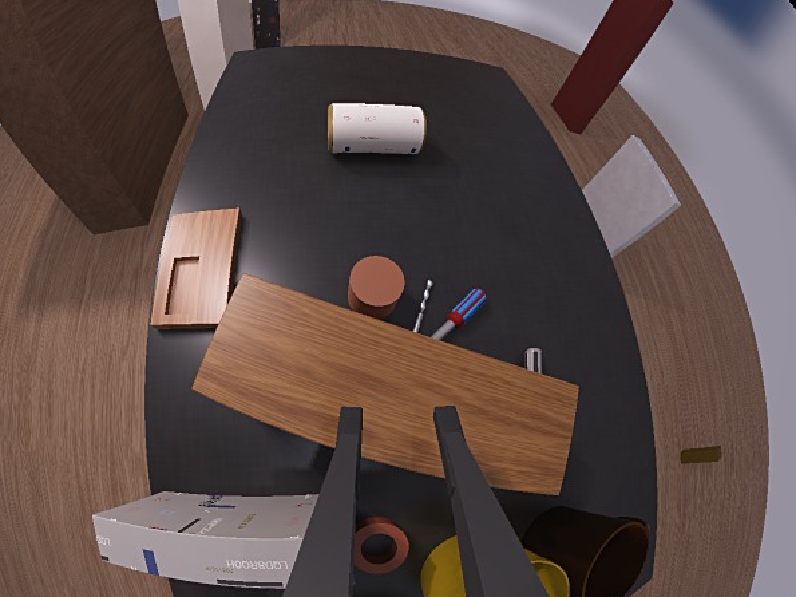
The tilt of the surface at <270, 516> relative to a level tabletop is 90 deg.
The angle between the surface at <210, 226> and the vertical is 90 deg.
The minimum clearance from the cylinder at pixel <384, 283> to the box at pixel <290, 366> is 3.9 cm.
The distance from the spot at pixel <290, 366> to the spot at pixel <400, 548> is 19.9 cm.
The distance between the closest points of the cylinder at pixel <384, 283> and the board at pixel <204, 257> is 11.9 cm.
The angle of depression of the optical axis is 65 deg.
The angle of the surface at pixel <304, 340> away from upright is 90 deg.
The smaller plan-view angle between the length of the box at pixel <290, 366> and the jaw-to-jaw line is 17 deg.
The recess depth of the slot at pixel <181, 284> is 0.8 cm.
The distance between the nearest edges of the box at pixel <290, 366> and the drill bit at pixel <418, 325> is 3.0 cm.
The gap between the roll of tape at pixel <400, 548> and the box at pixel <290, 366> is 6.2 cm.
